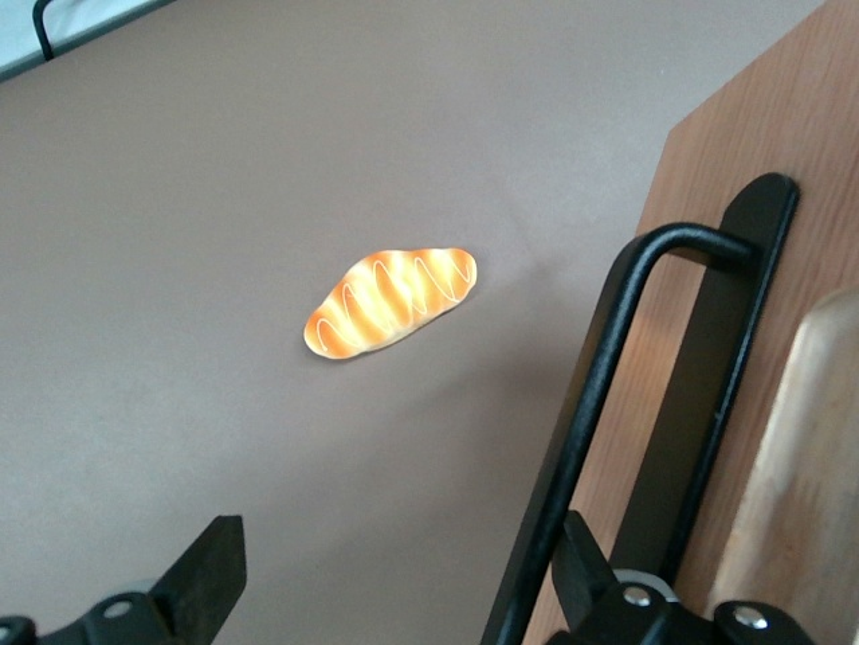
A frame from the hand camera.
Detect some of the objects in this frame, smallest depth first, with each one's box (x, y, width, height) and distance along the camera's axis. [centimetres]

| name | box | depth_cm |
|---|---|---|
| wooden tray | [526, 0, 333, 644] | 16.5 |
| toy bread loaf | [303, 249, 173, 110] | 36.2 |

